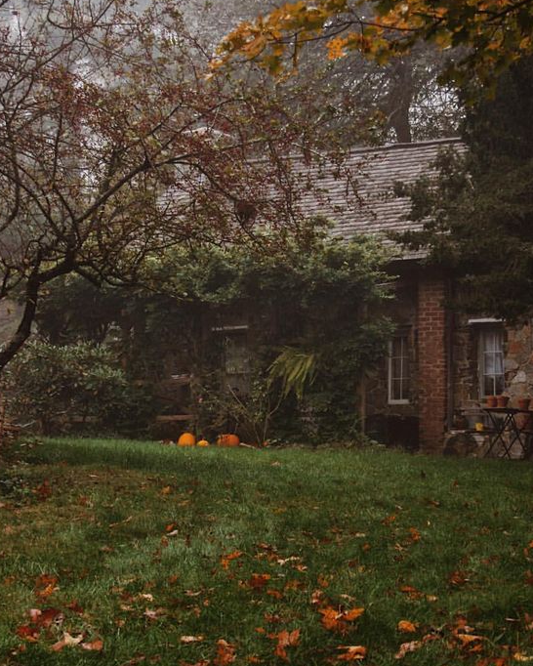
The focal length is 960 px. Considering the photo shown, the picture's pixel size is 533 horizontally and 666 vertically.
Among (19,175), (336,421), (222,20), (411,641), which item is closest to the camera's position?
(411,641)

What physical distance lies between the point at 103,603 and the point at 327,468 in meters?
5.86

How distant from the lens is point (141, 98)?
931 cm

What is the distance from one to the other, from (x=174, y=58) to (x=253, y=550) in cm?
532

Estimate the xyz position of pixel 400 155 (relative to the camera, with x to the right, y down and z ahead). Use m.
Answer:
(2.77, -3.66, 19.69)

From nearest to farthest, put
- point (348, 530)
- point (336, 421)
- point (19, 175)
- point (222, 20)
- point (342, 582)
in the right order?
point (342, 582) < point (348, 530) < point (19, 175) < point (336, 421) < point (222, 20)

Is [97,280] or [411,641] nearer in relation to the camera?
[411,641]

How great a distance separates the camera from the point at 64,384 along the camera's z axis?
16836mm

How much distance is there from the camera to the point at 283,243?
1056cm

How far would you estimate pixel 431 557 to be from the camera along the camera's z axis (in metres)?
6.18

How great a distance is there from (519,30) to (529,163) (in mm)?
6369

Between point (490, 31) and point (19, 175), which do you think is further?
point (19, 175)

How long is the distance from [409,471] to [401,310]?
279 inches

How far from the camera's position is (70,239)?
32.1 feet

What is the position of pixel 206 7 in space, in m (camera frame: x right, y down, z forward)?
(-0.55, -3.00, 8.81)

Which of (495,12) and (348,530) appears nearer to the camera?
(495,12)

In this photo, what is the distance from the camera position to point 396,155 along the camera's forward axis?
64.8 ft

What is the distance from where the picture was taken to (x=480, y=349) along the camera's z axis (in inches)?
660

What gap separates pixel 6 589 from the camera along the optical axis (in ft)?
17.0

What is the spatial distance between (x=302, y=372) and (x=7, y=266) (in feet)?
22.1

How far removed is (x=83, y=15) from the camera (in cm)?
908

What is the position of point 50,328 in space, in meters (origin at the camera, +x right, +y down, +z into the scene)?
(-4.19, -0.09, 18.70)

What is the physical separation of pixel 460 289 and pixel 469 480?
741cm
